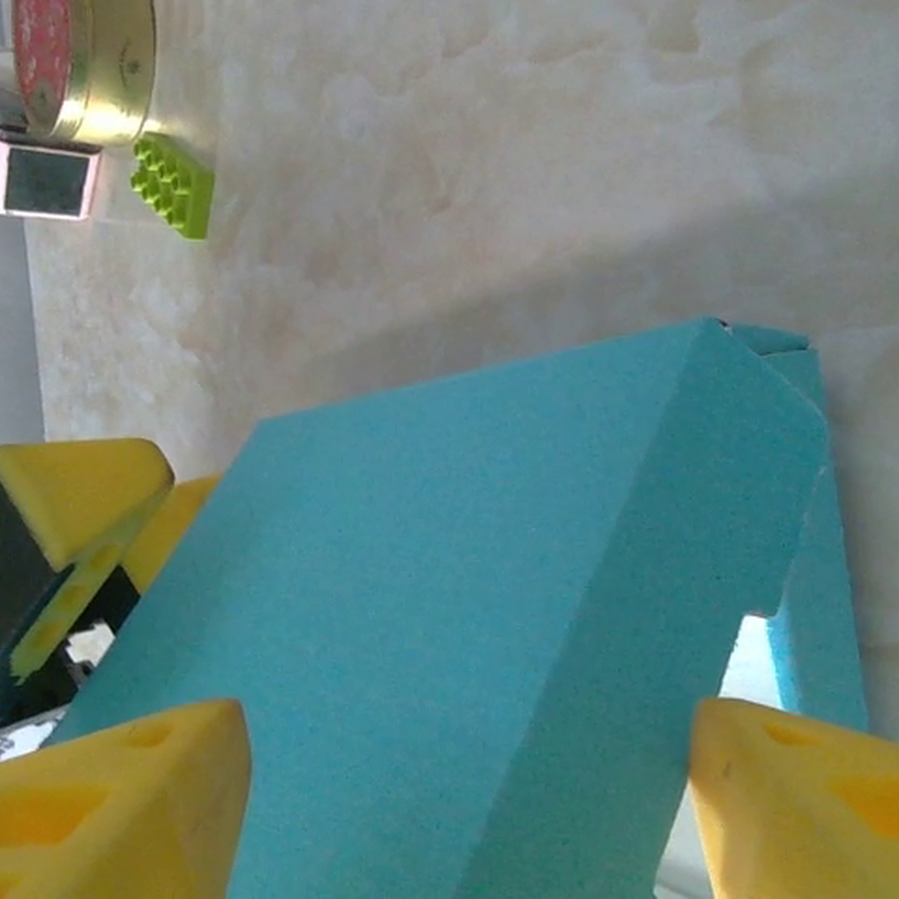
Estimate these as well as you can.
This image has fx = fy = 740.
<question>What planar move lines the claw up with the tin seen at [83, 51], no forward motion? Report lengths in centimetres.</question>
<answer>left 18.0 centimeters, then up 9.6 centimeters</answer>
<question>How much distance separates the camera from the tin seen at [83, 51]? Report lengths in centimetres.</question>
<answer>34.5 centimeters</answer>
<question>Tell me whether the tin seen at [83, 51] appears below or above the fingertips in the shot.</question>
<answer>above</answer>
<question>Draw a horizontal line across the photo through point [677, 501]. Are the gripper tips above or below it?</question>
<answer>below</answer>
